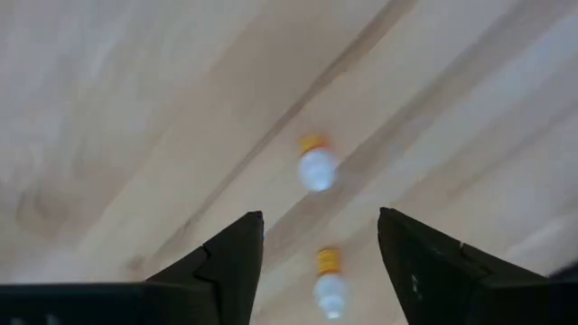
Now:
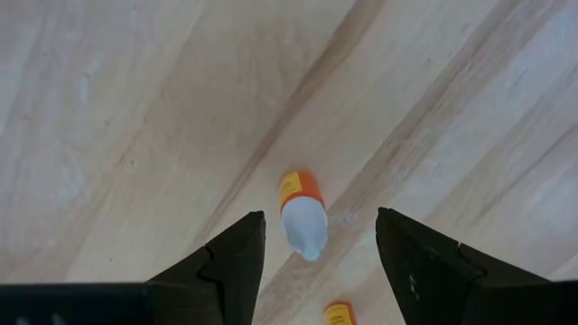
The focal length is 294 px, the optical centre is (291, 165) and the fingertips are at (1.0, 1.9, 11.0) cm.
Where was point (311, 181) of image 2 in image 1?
[327, 141]
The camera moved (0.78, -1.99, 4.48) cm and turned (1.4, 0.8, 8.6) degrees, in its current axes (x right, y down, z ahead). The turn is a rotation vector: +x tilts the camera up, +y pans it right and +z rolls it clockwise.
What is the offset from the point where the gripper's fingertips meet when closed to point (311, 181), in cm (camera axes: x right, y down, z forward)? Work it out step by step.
Same point in image 1: (327, 141)
Lens distortion: small
Corrected for the turn = (327, 141) rotated by (-1.4, -0.8, -8.6) degrees = (319, 143)
Disparity in y = 143 − 181 = -38 px
Pixels from centre = 143 − 165 = -22 px
Depth = (focal length × move down − pixels from centre × move ahead) ÷ disparity = (294 × (-1.99) − (-22) × 4.48) ÷ (-38) = (-585.06 − (-98.56)) ÷ (-38) = -486.5 ÷ (-38) = 12.8 cm
Right of the camera = (x − centre x) × depth ÷ focal length = (311 − 291) × 12.8 ÷ 294 = 0.9 cm
Down from the camera = (y − centre y) × depth ÷ focal length = (181 − 165) × 12.8 ÷ 294 = 0.7 cm
From the fingertips = (right, down, depth) − fingertips = (0.9, 0.7, 12.8) − (1.0, 1.9, 11.0) = (-0.1, -1.2, 1.8) cm
Between the fingers? no
